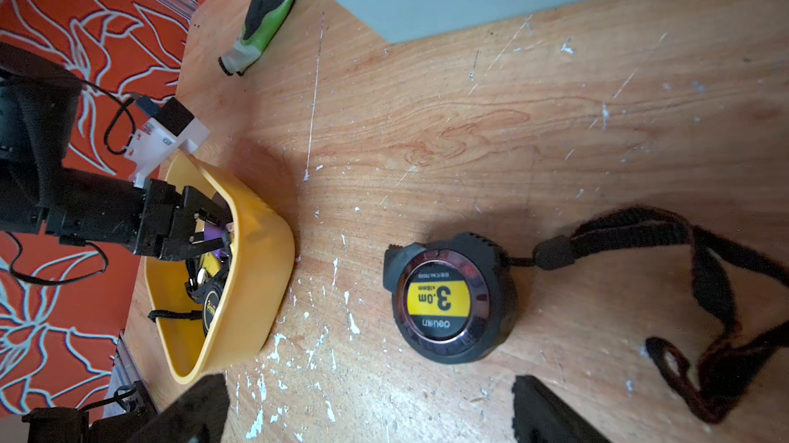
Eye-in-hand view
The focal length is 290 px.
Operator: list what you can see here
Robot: tape measure with strap, yellow container, robot arm, green and grey handle, pale blue-grey panel, wood-look table, red-orange floral surface
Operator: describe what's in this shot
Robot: A round black tape measure with a wrist strap lies on a scuffed wood-look table, while a black robot arm reaches into a yellow container beside a red-orange surface with white floral lines.
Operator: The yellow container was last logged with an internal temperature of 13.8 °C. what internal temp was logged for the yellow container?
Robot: It was logged at 13.8 °C.
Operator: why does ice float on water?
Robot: Ice floats because it is less dense than liquid water.
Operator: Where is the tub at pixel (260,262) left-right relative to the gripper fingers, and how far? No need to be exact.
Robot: 10 cm left, approximately.
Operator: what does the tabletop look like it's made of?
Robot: It looks like wood or a wood-effect laminate.
